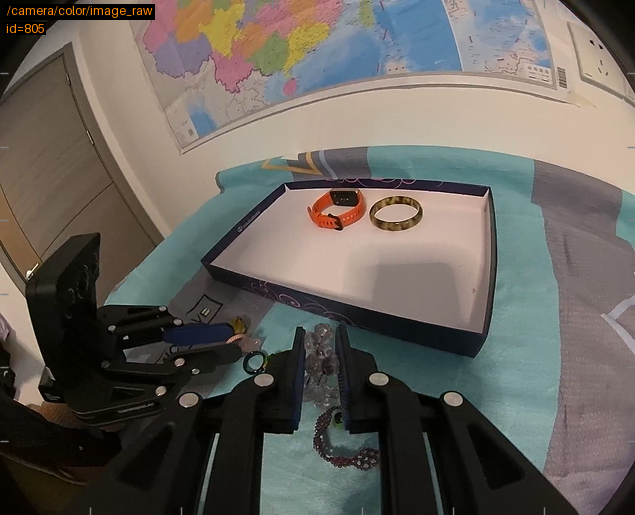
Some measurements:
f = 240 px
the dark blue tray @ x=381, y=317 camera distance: 15.3cm
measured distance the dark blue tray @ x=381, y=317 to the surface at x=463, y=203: 18.5cm
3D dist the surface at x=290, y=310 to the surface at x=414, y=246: 13.3cm
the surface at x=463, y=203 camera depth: 23.4cm
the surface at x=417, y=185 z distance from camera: 25.7cm
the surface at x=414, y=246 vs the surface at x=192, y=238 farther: The surface at x=192, y=238
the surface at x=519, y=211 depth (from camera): 19.9cm
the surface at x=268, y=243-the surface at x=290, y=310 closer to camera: The surface at x=290, y=310
